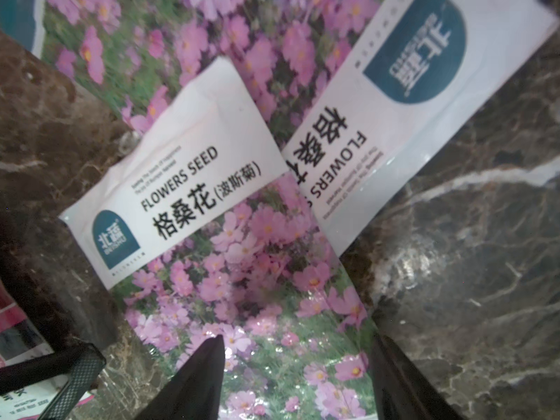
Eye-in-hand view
Operator: L/R offset to the packet at (202, 241) from the tips? Roughly is fine.
Robot: 4 cm left.
Operator: in the cam frame, jaws up or down toward the packet at (202, 241)
Robot: Up.
Operator: How far ahead of your fingertips is the packet at (202, 241), counting only the way the gripper faces? Roughly is fine.
Robot: 2 cm.
